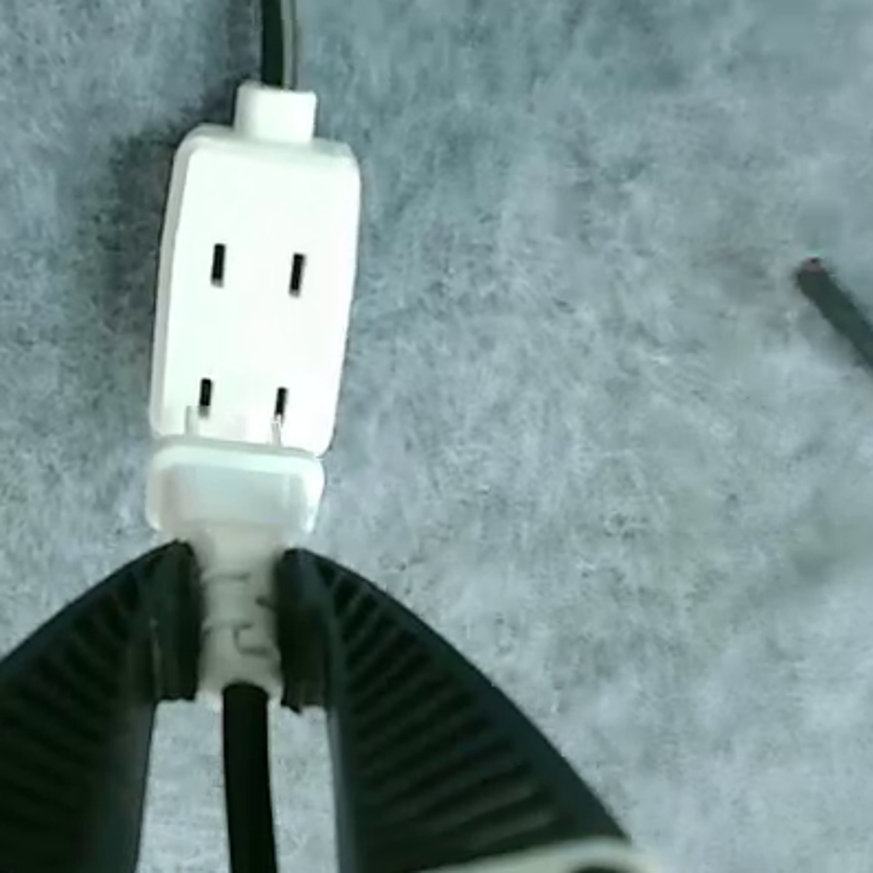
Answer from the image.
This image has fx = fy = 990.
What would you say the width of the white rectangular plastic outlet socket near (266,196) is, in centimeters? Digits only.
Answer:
2.8
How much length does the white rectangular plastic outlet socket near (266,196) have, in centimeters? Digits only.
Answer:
4.6
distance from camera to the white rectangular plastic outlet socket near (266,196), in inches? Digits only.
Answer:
5.5
